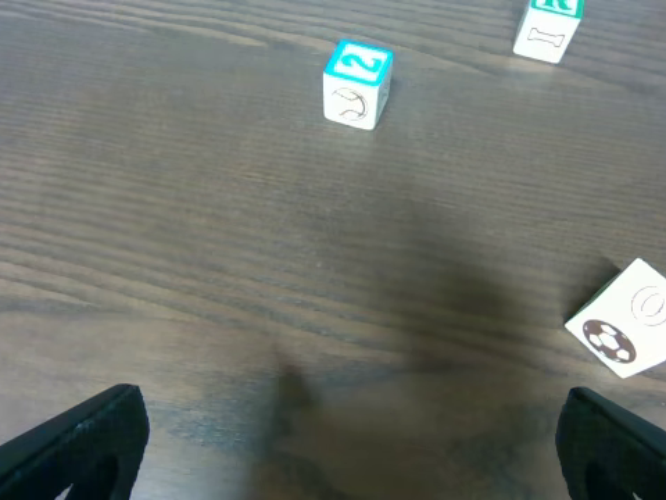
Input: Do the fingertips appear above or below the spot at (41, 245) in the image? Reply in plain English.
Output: The fingertips appear below the spot at (41, 245) in the image.
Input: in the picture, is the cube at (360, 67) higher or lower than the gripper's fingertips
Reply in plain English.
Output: In the picture, the cube at (360, 67) appears higher than the gripper's fingertips.
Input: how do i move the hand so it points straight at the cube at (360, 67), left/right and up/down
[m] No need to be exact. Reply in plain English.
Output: Centering the claw on the cube at (360, 67) means moving it 0.01 m to the right and 0.06 m up.
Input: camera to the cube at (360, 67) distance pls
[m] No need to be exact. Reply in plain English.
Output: The cube at (360, 67) has a depth from the camera of 0.23 m.
